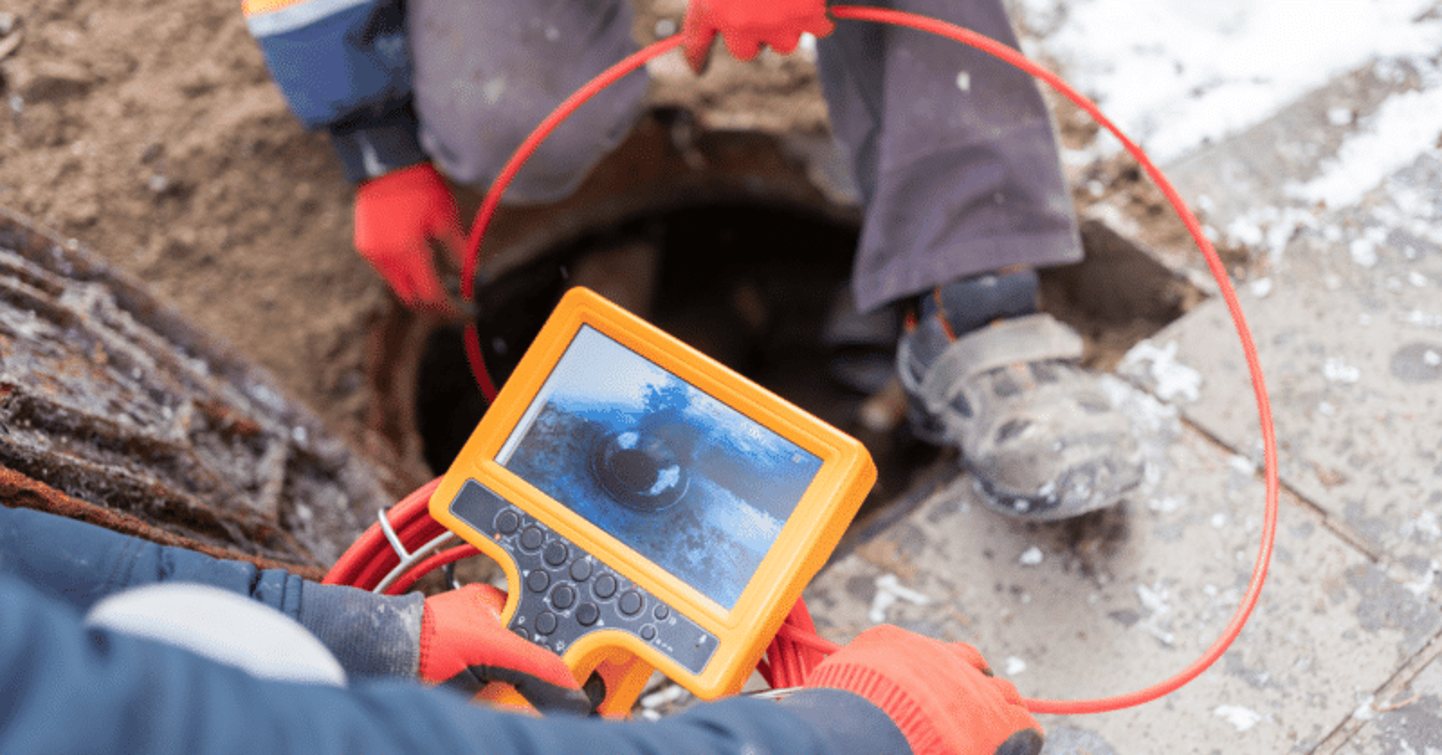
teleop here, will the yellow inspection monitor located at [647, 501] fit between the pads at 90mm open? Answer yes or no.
no
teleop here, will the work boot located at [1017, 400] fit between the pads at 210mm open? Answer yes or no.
yes
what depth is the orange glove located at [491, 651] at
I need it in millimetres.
I'd say 518mm.
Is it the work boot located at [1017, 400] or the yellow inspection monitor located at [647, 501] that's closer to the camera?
The yellow inspection monitor.
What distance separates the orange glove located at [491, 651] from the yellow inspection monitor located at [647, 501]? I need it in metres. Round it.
Looks like 0.12m.
